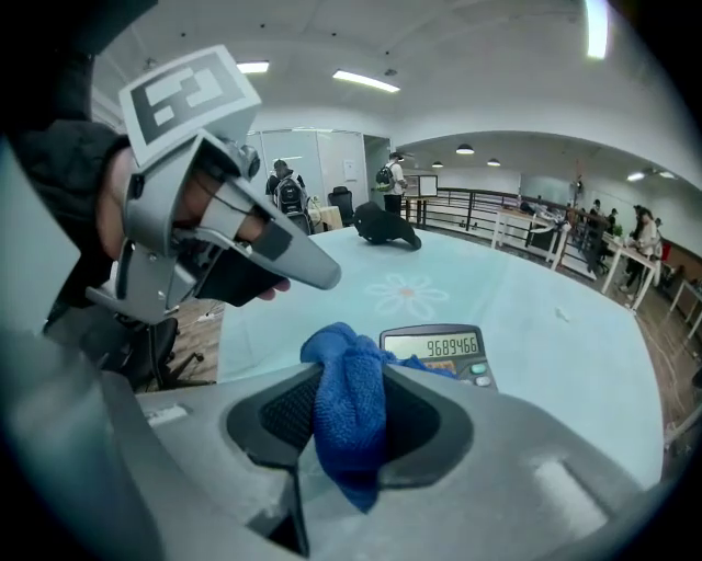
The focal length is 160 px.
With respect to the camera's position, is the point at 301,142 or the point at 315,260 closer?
the point at 315,260

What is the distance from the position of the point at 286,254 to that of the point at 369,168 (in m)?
5.091

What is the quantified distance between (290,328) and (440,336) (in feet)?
0.682

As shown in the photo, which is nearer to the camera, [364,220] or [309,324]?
[309,324]

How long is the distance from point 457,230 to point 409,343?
12.944ft

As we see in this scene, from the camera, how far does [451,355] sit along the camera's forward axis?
142mm

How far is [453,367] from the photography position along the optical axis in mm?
133

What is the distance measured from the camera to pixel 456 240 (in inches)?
21.01

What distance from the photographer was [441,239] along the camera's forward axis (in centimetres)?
55.7

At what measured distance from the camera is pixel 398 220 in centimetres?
45.3

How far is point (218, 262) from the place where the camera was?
0.098 meters

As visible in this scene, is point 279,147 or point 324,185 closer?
point 279,147

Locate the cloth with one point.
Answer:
(348, 399)

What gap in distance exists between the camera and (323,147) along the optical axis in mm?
2754

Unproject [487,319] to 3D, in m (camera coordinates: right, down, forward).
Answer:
(0.209, 0.057, 0.212)

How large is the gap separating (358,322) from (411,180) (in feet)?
11.842

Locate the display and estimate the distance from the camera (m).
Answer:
[436, 348], 0.150 m

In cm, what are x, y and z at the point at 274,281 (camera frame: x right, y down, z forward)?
(-6.4, -0.1, 12.8)

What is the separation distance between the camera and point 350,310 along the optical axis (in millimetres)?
270
